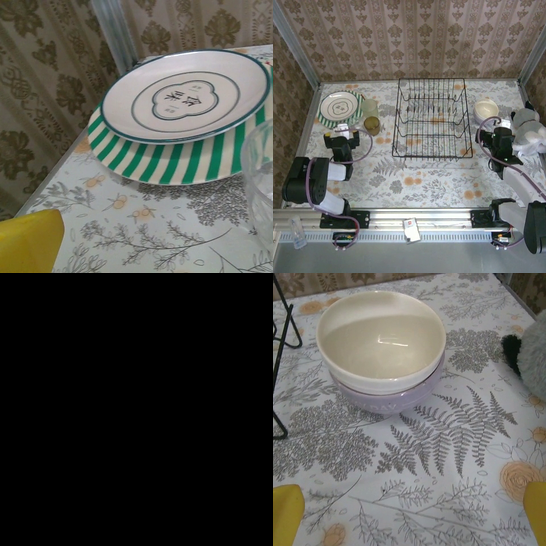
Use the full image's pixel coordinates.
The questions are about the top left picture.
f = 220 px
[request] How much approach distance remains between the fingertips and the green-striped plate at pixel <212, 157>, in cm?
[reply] approximately 10.7cm
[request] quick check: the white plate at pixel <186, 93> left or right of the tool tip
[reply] right
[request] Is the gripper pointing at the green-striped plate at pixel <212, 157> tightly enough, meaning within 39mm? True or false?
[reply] false
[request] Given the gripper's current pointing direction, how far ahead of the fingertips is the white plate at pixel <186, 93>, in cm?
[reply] approximately 21.1cm
